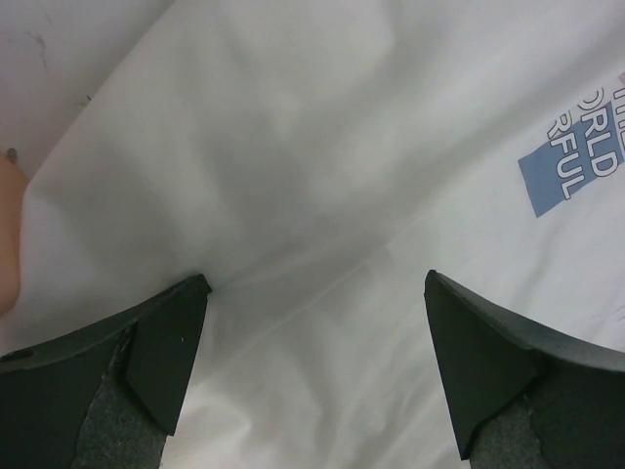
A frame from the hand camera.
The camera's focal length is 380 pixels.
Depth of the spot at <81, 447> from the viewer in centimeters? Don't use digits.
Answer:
Seven centimetres
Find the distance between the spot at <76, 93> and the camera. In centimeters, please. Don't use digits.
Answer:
Twelve centimetres
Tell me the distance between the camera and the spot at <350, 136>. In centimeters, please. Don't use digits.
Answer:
Fifteen centimetres
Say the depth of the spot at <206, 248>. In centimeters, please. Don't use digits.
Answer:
Fourteen centimetres
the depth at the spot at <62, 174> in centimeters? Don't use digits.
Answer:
Twelve centimetres
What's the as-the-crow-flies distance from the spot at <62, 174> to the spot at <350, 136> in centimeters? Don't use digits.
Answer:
Ten centimetres
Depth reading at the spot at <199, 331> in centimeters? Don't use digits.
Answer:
Fourteen centimetres
